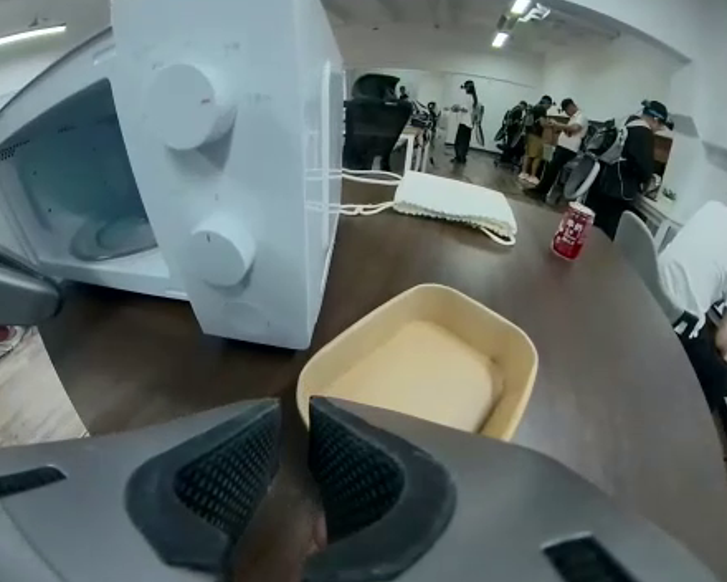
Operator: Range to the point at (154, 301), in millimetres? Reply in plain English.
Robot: Looking through the camera, the point at (154, 301) is about 213 millimetres away.
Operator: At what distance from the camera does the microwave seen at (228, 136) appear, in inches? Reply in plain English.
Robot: The camera sees the microwave seen at (228, 136) at a depth of 3 inches.
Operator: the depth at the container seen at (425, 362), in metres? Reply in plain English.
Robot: From the lens, the container seen at (425, 362) is about 0.19 metres away.
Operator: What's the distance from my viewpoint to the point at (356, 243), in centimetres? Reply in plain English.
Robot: In camera coordinates, the point at (356, 243) has a depth of 35 centimetres.
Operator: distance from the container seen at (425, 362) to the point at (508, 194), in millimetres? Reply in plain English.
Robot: The Euclidean distance from the container seen at (425, 362) to the point at (508, 194) measures 3761 millimetres.
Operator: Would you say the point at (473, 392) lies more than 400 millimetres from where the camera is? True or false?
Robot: False
